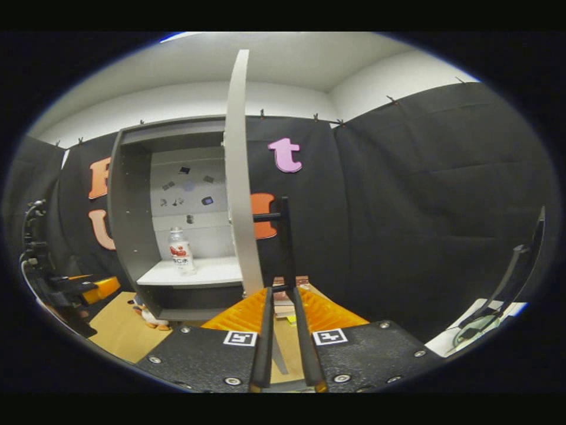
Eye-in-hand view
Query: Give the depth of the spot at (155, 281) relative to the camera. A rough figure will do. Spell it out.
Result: Twenty-one inches.
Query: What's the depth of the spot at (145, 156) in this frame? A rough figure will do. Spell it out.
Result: Twenty-five inches.
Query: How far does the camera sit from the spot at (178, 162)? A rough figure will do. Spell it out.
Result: Thirty inches.
